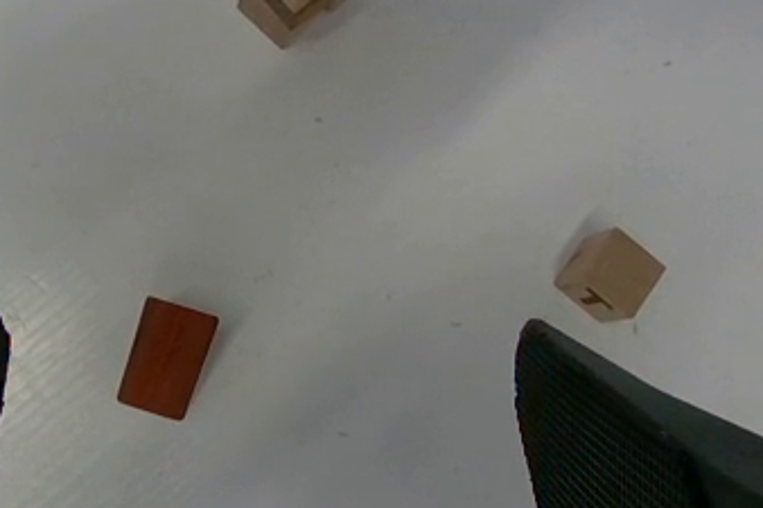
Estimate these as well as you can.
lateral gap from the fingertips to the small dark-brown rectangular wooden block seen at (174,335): left: 4 centimetres
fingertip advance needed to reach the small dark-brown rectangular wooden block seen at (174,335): 11 centimetres
